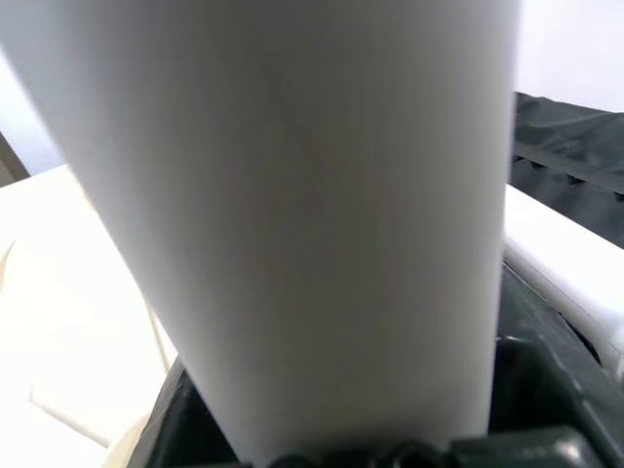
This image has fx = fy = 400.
- Tell me the distance from the viewpoint to point (431, 74). Give it in cm. Return JSON.
- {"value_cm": 4.3}
- Point (346, 398) to point (176, 393), how far, in cm? Return JSON.
- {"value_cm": 2.8}
- How far does point (346, 398) lie from the point of view of this shot, in cm? Return JSON.
- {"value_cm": 6.0}
- Guess how far point (556, 421) is from the lens. Give it in cm. Return JSON.
- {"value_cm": 6.0}
